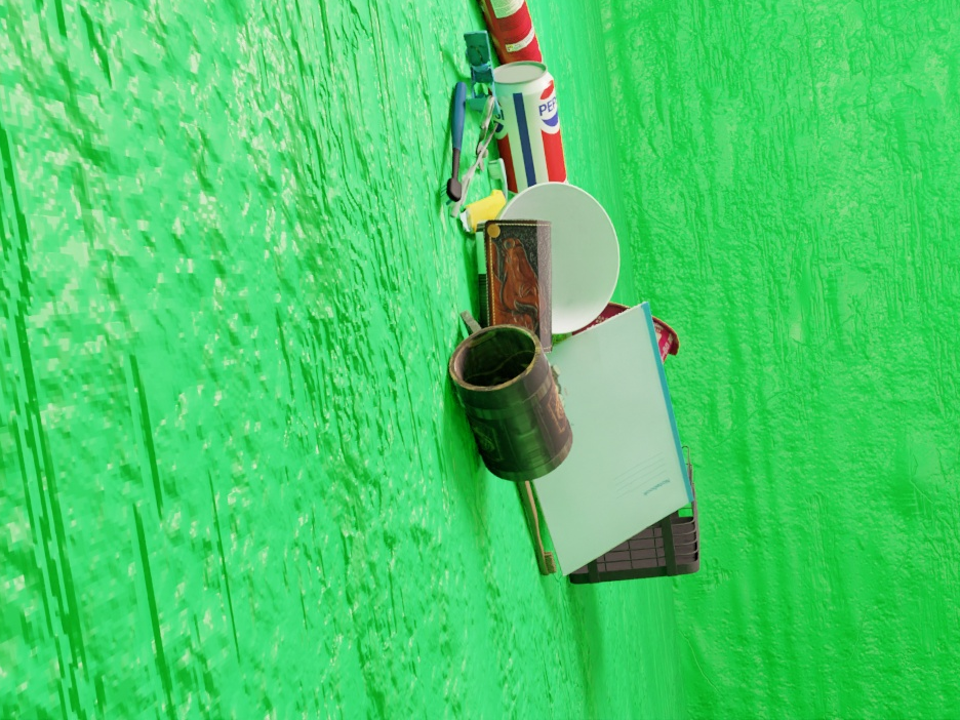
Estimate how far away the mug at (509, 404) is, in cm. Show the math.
Edges: (481, 329), (541, 477)
Actual size ≈ 13.3 cm
Size in the image = √((541 - 481)² + (477 - 329)²) = 160 px
Focal length ≈ 940 px
Depth = focal length × actual size / size in the image = 940 × 13.3 / 160 = 78.1 cm
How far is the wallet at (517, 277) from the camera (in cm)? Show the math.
Edges: (544, 220), (545, 350)
Actual size ≈ 11.9 cm
Size in the image = √((545 - 544)² + (350 - 220)²) = 130 px
Depth = focal length × actual size / size in the image = 940 × 11.9 / 130 = 86.0 cm
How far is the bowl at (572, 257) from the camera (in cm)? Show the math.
Edges: (537, 184), (598, 316)
Actual size ≈ 14.3 cm
Size in the image = √((598 - 537)² + (316 - 184)²) = 145 px
Depth = focal length × actual size / size in the image = 940 × 14.3 / 145 = 92.7 cm
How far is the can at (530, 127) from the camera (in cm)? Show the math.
Edges: (519, 61), (536, 184)
Actual size ≈ 13.4 cm
Size in the image = √((536 - 519)² + (184 - 61)²) = 124 px
Depth = focal length × actual size / size in the image = 940 × 13.4 / 124 = 101.6 cm
